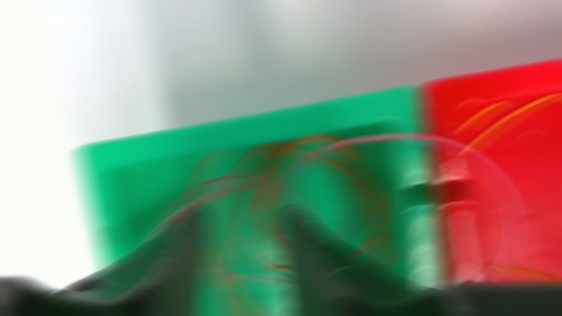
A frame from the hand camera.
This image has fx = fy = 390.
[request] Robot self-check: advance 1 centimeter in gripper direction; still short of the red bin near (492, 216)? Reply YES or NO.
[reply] YES
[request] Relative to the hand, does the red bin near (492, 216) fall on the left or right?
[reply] Right, judging by the image.
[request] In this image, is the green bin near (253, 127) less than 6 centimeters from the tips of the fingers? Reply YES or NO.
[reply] YES
